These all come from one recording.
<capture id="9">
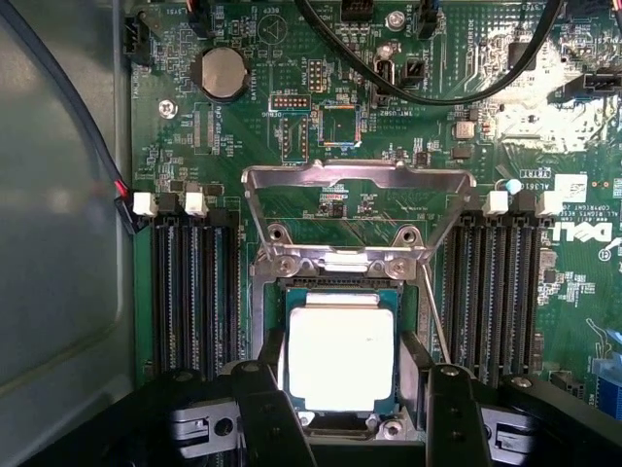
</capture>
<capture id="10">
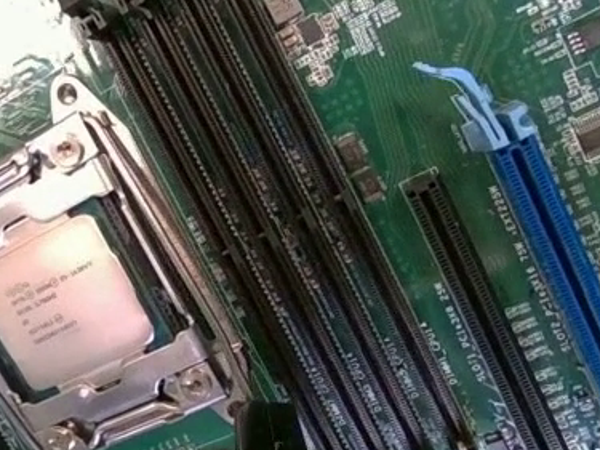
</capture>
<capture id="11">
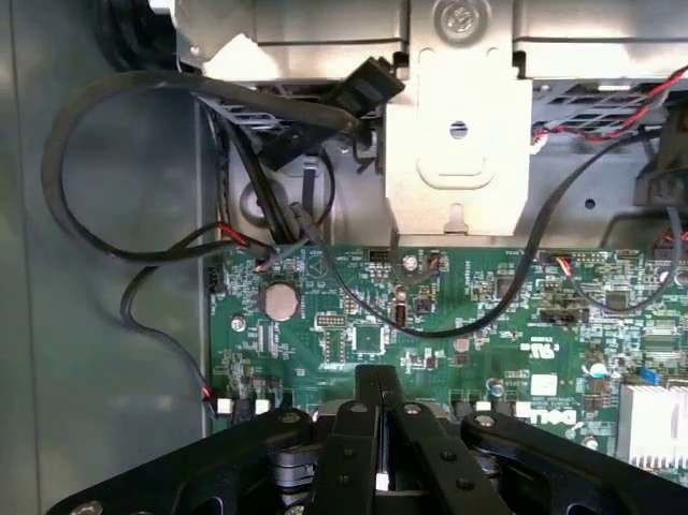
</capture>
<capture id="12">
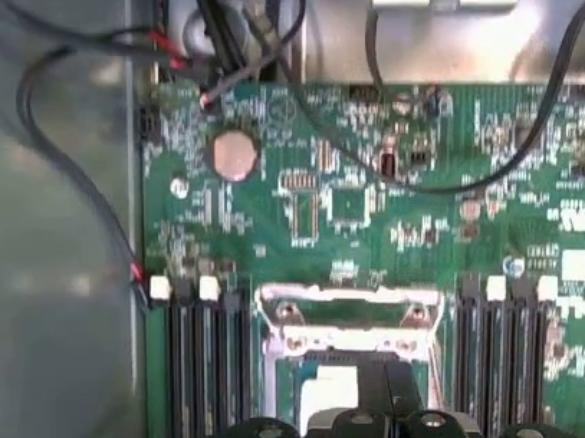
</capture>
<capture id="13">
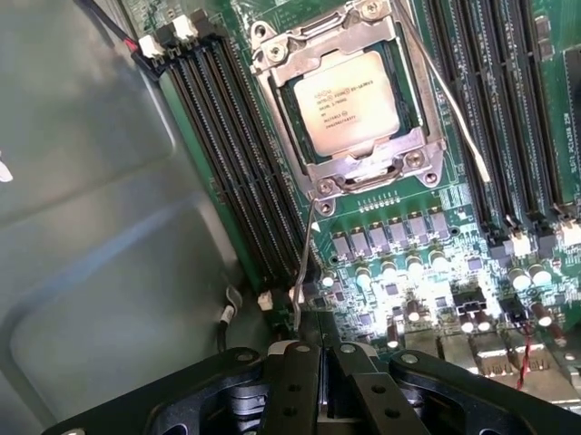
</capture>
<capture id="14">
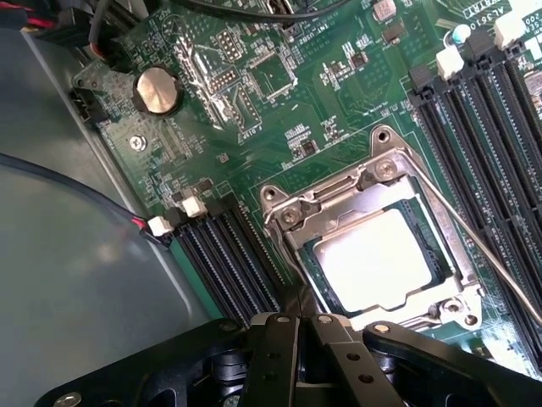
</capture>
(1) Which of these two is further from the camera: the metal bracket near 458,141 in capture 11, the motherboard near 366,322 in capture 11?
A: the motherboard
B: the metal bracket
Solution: A: the motherboard
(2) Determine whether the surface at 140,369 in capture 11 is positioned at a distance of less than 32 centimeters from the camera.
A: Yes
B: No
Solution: A: Yes
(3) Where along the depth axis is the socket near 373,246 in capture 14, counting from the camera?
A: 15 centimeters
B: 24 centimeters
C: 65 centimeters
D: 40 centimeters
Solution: A: 15 centimeters
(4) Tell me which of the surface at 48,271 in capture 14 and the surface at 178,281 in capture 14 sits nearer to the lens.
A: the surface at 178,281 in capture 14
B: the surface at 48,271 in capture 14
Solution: B: the surface at 48,271 in capture 14
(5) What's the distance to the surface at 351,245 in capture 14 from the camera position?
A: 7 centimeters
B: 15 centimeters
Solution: B: 15 centimeters
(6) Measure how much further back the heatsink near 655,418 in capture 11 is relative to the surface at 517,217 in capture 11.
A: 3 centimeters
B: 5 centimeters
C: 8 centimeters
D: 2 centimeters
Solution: C: 8 centimeters
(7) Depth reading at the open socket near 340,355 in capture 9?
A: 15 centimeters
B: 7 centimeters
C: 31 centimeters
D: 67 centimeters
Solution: A: 15 centimeters
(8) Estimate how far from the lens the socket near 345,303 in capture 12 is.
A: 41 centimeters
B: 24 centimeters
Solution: B: 24 centimeters
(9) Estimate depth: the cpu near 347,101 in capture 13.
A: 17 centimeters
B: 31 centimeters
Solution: A: 17 centimeters
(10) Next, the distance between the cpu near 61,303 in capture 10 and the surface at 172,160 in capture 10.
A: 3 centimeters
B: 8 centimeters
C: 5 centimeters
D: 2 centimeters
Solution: C: 5 centimeters
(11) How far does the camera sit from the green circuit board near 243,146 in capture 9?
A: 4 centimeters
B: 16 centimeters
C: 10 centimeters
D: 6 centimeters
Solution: B: 16 centimeters
